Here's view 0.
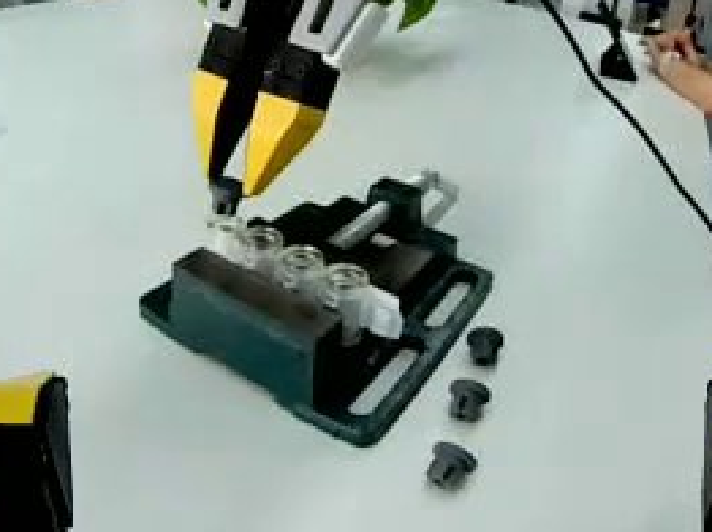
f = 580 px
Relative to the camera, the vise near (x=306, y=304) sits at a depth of 24 centimetres.
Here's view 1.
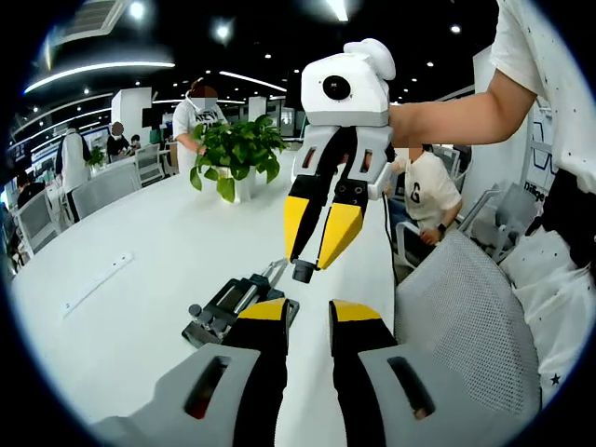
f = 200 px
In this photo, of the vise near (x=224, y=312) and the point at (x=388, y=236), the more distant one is the point at (x=388, y=236).
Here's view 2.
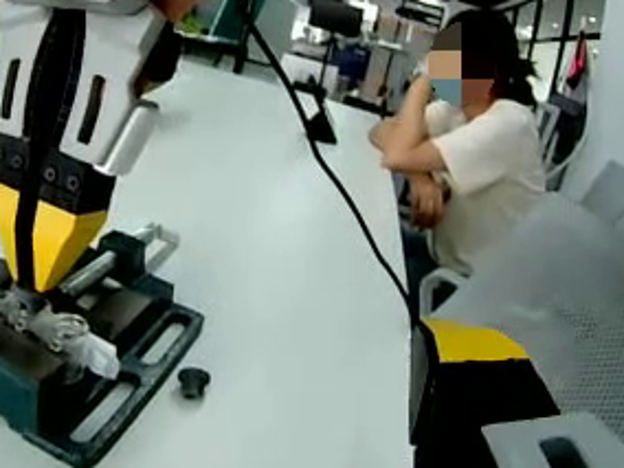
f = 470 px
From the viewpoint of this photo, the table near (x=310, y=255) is 49 centimetres away.
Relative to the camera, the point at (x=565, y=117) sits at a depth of 268 centimetres.
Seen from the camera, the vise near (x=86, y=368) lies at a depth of 21 centimetres.
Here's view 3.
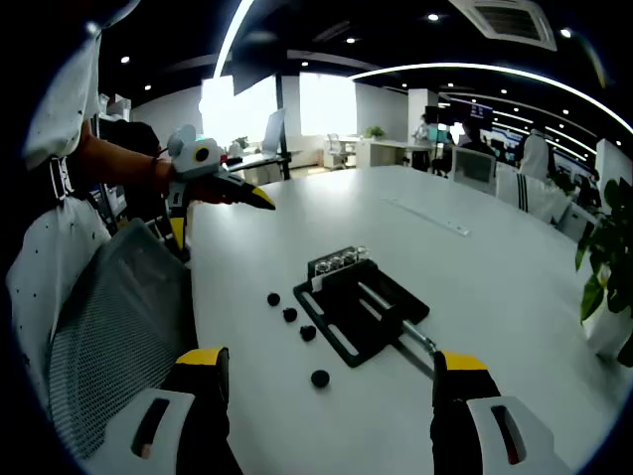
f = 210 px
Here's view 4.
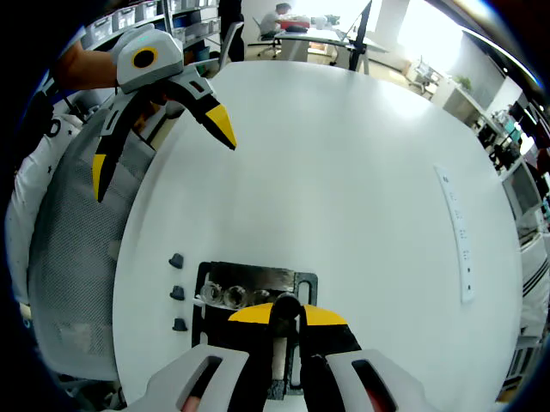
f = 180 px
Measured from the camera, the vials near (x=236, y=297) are 14 centimetres away.
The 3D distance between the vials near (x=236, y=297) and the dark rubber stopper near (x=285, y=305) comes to 5 centimetres.
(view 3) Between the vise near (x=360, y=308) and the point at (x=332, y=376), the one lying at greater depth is the vise near (x=360, y=308).
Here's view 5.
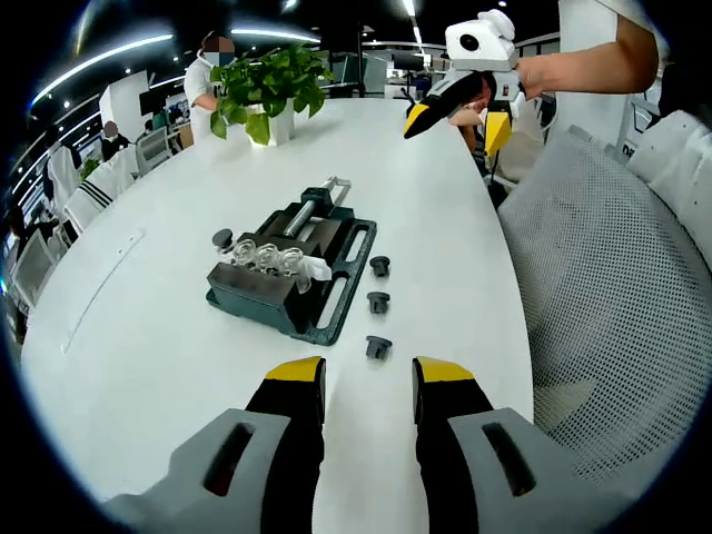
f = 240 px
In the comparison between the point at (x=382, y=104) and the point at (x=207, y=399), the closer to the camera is the point at (x=207, y=399).
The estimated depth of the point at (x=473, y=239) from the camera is 26 centimetres.
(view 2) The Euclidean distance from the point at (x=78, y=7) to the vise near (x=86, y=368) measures 17 centimetres.
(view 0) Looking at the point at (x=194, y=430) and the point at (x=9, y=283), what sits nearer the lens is the point at (x=194, y=430).
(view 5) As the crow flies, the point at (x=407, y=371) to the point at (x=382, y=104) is 142 centimetres.
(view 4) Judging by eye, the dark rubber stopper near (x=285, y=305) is 12 centimetres from the camera.
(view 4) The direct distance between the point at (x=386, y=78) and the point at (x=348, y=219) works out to 361 centimetres.
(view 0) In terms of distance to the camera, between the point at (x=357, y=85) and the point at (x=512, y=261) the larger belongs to the point at (x=357, y=85).
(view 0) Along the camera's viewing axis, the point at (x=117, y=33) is 79 centimetres out.
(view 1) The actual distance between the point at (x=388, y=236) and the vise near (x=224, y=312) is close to 45 centimetres.
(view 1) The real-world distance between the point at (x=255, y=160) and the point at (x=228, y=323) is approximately 49 centimetres.
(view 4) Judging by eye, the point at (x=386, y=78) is 216 centimetres from the camera.
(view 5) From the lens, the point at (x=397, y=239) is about 26 centimetres away.
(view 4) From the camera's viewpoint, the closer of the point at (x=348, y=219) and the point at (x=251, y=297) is the point at (x=251, y=297).
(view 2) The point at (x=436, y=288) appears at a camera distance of 104 centimetres.
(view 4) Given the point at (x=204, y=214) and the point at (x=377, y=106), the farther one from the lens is the point at (x=377, y=106).
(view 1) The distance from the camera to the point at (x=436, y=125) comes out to 19 centimetres.
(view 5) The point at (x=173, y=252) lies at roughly 25 centimetres from the camera.
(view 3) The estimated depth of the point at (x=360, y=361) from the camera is 20 centimetres.
